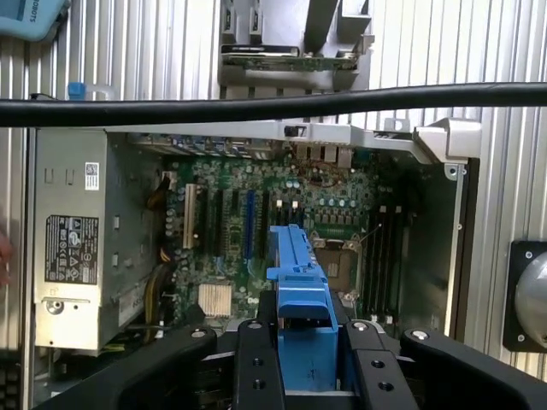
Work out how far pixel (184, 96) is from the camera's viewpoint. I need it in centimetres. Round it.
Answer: The depth is 47 centimetres.
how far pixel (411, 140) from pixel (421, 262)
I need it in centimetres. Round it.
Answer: Just about 15 centimetres.
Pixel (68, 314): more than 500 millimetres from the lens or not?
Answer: No
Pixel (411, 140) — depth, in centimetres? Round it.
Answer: It's roughly 32 centimetres from the lens.
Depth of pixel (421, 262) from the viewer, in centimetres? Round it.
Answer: Estimated at 39 centimetres.
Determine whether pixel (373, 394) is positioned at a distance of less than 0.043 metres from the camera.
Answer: No
